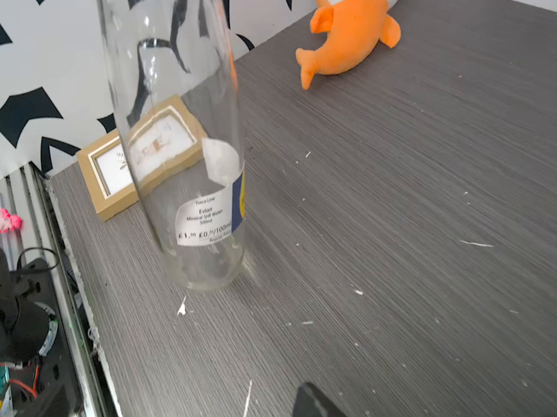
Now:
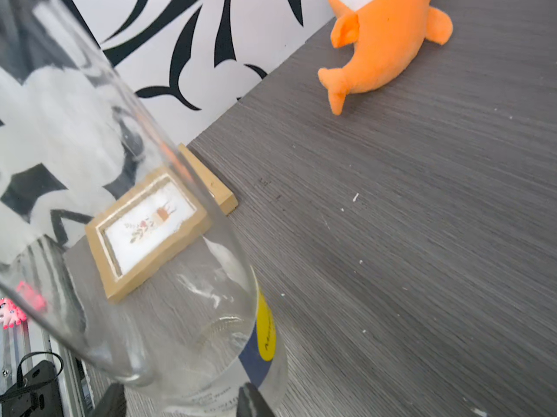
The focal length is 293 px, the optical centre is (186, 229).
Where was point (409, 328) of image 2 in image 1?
[327, 243]
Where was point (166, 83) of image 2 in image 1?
[167, 37]
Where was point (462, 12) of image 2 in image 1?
[409, 25]
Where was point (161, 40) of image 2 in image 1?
out of view
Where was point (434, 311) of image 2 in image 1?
[345, 233]
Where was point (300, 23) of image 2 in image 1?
[289, 7]
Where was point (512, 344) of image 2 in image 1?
[386, 254]
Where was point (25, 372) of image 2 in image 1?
[24, 264]
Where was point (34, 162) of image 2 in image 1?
moved
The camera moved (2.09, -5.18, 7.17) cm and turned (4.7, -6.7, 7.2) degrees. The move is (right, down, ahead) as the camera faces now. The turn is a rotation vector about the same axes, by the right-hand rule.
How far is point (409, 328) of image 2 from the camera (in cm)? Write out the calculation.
In image 1: (327, 243)
Lens distortion: small, but non-square pixels can throw off triangulation
Depth ≈ 21.8 cm
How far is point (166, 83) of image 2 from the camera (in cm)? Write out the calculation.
In image 1: (167, 37)
Lens distortion: small, but non-square pixels can throw off triangulation
Depth ≈ 44.9 cm
